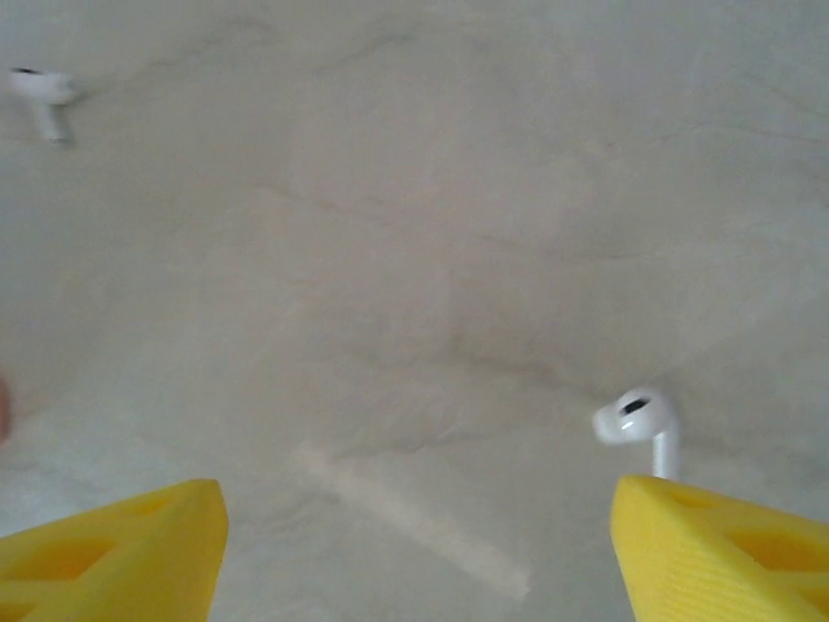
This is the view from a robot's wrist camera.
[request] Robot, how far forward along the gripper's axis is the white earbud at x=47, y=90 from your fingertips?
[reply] 16.6 cm.
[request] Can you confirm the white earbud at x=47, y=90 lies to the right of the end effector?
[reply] No.
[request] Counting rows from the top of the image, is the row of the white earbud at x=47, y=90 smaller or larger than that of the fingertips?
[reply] Smaller.
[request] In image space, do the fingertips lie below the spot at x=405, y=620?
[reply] No.
